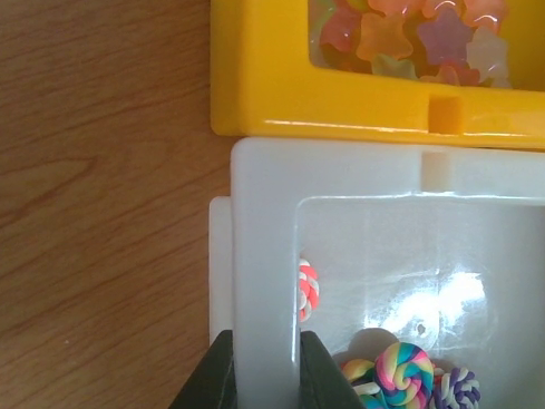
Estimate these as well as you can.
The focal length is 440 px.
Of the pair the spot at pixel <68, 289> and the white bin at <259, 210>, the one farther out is the spot at pixel <68, 289>.
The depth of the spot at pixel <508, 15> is 17 cm.
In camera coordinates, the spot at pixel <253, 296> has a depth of 7 cm.
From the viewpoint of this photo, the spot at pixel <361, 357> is 16 cm away.
